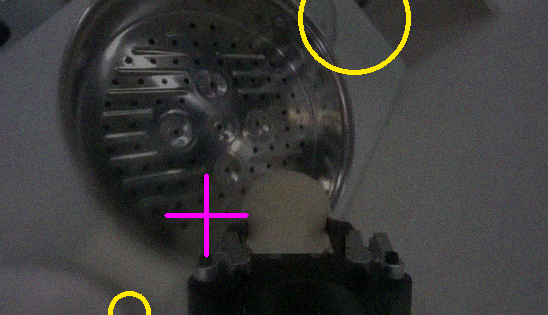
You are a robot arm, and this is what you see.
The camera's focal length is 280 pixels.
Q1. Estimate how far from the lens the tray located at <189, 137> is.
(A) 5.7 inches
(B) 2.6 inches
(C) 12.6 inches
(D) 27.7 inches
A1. (C) 12.6 inches

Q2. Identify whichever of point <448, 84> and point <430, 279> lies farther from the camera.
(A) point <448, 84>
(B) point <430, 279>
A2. (A) point <448, 84>

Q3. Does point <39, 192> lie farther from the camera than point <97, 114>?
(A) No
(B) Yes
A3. (B) Yes

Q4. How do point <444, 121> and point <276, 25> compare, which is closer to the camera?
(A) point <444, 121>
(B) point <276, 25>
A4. (B) point <276, 25>

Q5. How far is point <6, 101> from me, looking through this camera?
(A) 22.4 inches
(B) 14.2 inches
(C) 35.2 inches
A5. (B) 14.2 inches

